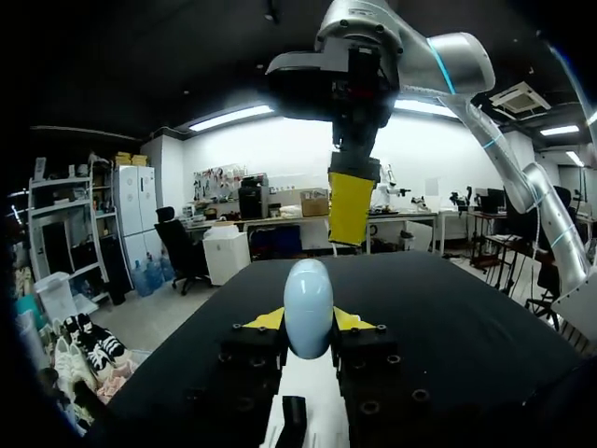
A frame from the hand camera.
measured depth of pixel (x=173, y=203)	9.7 feet
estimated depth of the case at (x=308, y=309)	0.3 feet
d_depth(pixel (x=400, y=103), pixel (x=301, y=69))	7.2 feet
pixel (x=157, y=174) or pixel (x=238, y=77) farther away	pixel (x=157, y=174)
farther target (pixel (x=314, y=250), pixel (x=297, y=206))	pixel (x=314, y=250)
